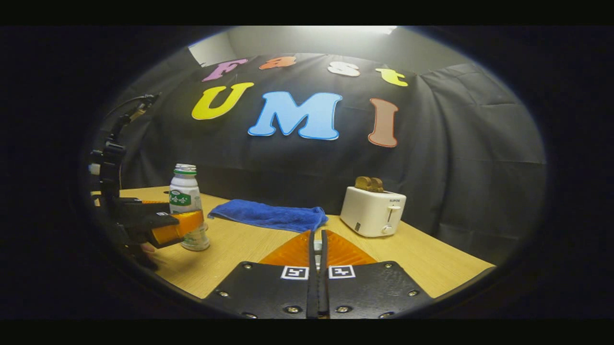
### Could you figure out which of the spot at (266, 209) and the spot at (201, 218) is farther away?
the spot at (266, 209)

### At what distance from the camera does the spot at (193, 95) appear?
about 58.3 cm

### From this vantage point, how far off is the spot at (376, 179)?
about 45.6 cm

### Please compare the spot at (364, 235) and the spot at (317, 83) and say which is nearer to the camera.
the spot at (364, 235)

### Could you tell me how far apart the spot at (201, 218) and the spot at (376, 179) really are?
about 47.9 cm

